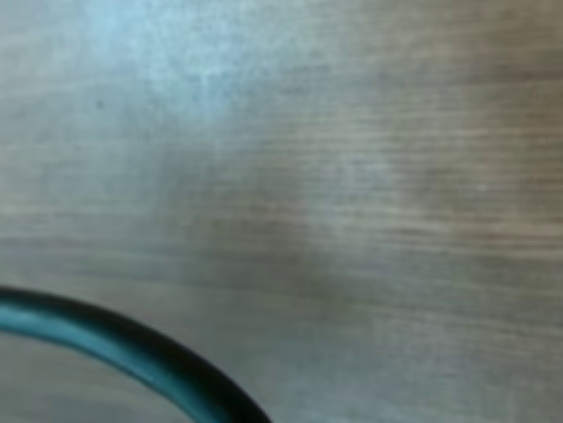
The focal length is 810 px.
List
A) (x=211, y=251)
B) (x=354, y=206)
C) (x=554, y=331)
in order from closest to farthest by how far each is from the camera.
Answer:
(x=554, y=331) → (x=354, y=206) → (x=211, y=251)

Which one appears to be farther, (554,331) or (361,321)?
(361,321)

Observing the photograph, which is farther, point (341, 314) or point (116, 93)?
point (116, 93)

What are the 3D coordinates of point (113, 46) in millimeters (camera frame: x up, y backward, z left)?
(64, -314, 65)

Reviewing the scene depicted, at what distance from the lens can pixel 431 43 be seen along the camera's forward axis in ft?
0.82

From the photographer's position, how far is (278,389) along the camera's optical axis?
0.28 meters

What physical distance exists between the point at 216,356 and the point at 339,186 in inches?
3.17

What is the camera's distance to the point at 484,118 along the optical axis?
0.24 metres

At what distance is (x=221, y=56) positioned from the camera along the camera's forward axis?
0.29 metres

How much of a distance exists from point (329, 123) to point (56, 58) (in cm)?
12.9

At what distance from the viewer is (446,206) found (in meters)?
0.25

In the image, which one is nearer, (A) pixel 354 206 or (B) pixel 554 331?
(B) pixel 554 331

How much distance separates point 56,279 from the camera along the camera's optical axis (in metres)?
0.34

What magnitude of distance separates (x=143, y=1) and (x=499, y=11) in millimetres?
136

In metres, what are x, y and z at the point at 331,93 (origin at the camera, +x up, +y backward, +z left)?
(0.039, -0.267, -0.016)

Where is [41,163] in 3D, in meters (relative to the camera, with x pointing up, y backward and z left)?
(0.020, -0.338, 0.100)

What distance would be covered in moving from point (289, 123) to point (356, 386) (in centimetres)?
9.1

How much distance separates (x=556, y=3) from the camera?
0.23 m

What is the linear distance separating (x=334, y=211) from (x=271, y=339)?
5.2cm

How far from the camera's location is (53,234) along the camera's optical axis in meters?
0.34

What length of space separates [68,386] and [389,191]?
0.543 ft

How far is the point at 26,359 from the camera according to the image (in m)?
0.35

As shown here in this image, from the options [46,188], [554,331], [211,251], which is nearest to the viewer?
[554,331]
